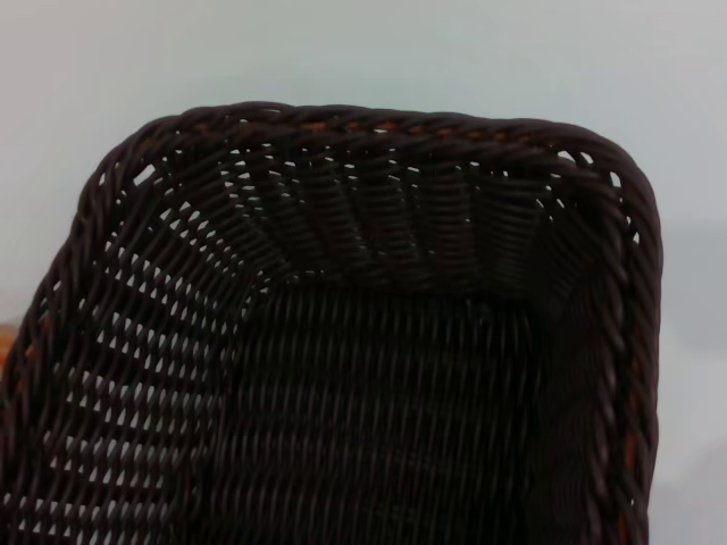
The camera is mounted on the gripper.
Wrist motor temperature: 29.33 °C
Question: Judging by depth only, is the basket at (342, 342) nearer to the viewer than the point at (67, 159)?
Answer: yep

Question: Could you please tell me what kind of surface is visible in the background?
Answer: The background is a plain, whitish surface.

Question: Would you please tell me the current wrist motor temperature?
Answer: The wrist motor temperature is 29.33 °C.

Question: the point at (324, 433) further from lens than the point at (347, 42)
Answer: nope

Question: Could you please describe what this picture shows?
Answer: The picture looks down into a dark brown woven basket that appears empty, with a pale surface around it.

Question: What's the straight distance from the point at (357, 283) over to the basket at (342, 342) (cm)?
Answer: 3.4 centimetres

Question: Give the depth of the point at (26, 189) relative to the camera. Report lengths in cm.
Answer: 46.2 centimetres

